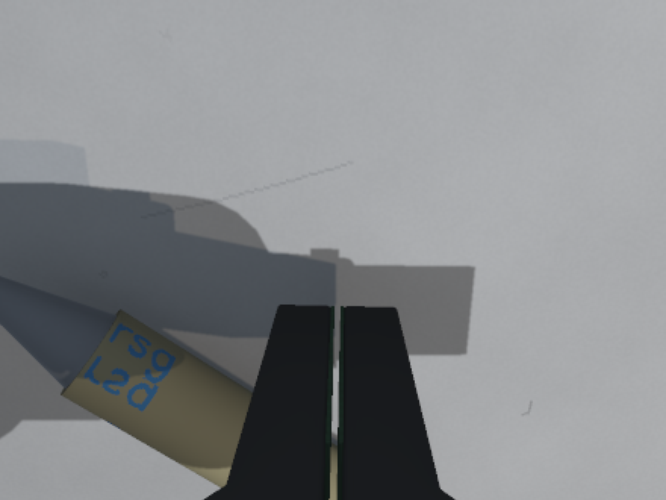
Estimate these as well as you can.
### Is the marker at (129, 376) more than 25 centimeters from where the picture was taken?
no

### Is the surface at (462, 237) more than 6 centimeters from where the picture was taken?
yes

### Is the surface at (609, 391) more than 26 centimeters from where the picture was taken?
no

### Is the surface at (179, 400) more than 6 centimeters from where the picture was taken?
yes

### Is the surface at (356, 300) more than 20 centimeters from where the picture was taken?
no

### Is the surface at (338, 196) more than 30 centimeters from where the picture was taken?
no

